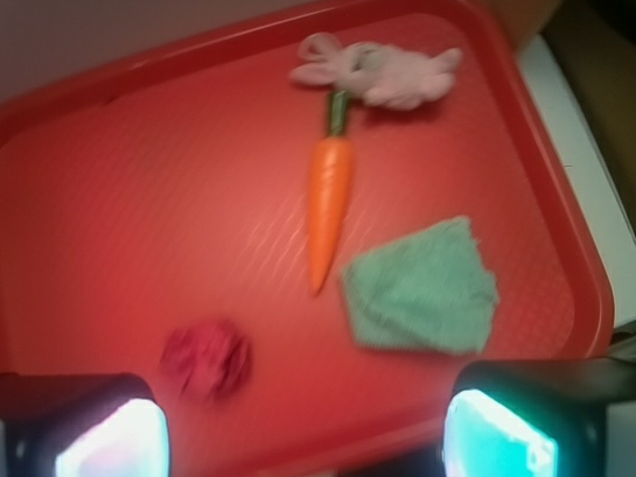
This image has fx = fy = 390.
How far is the pink plush bunny near (383, 72) from where the picture was taken? Answer in a sentence.
Seen from the camera, the pink plush bunny near (383, 72) lies at a depth of 0.252 metres.
Give me the range from the camera to the carrot near (330, 194). Answer in a sentence.
Measured from the camera, the carrot near (330, 194) is 0.245 metres away.
how far away is the red tray near (126, 203) from the camera in this shot
Answer in a sentence.
The range from the camera to the red tray near (126, 203) is 0.262 metres.
Range to the spot at pixel (598, 239)? Answer in a sentence.
Measured from the camera, the spot at pixel (598, 239) is 0.262 metres away.
